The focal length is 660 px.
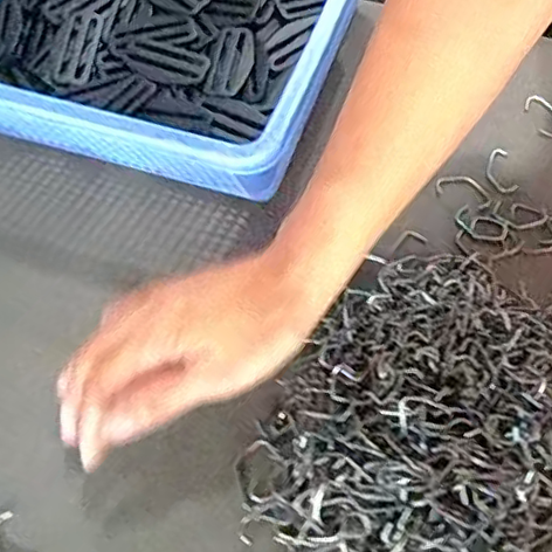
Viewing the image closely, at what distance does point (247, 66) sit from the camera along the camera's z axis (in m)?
0.455

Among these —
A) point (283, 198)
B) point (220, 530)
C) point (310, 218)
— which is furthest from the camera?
point (283, 198)

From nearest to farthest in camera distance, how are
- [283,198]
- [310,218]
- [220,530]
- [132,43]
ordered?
1. [310,218]
2. [220,530]
3. [283,198]
4. [132,43]

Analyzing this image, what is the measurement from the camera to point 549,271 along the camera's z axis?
0.381 metres

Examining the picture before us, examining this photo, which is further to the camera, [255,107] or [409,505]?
[255,107]

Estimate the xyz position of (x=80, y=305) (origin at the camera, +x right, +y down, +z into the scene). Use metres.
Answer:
(-0.112, 0.014, 0.432)

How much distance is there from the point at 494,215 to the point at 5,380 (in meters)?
0.302

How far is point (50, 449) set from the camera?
0.399 meters

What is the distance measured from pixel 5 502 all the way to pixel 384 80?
29.2 cm

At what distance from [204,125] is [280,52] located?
3.15 inches

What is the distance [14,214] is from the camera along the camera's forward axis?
0.463 meters

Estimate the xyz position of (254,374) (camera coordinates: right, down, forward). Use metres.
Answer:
(-0.007, 0.043, 0.319)

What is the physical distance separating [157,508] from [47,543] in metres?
0.054

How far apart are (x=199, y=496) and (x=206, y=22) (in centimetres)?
31.0

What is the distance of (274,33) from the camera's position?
464mm

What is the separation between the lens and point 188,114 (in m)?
0.444

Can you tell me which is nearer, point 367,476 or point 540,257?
point 367,476

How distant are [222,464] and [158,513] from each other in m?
0.039

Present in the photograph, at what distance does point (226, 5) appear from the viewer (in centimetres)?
47.5

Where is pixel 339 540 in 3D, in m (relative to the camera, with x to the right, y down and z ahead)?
(0.035, 0.128, 0.345)

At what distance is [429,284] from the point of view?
1.211 ft

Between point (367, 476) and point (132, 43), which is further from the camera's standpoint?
point (132, 43)

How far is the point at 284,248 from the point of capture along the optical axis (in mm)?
321
